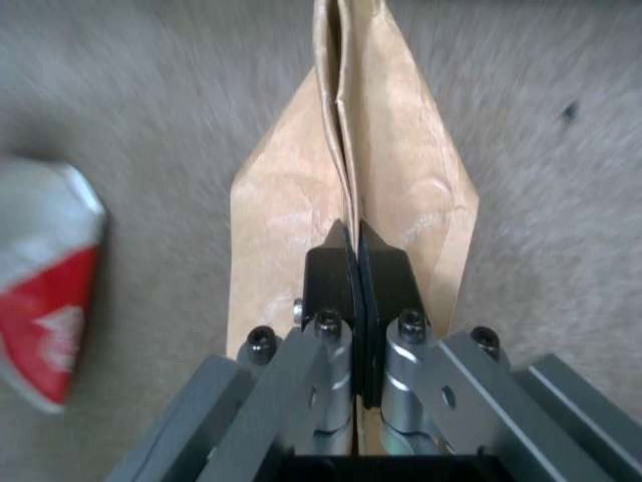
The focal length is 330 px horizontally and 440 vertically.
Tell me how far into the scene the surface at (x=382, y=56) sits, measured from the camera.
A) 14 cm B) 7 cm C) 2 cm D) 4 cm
A)
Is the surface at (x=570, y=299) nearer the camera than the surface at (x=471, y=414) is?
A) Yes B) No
B)
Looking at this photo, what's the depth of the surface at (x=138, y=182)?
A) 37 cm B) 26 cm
B)
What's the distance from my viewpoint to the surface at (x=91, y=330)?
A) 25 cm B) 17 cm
A)
